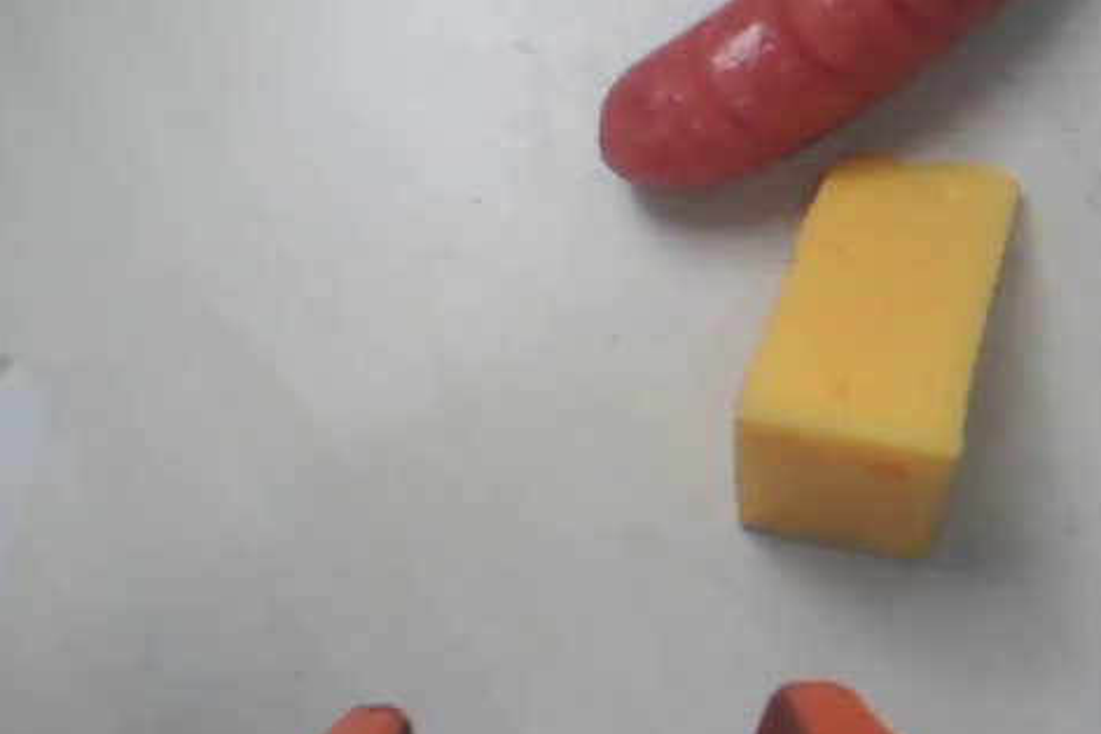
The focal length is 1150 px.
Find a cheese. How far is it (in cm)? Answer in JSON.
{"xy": [875, 347], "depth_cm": 17.4}
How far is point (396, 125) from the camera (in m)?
0.241
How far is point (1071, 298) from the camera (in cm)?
20.5
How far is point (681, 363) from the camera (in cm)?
22.1
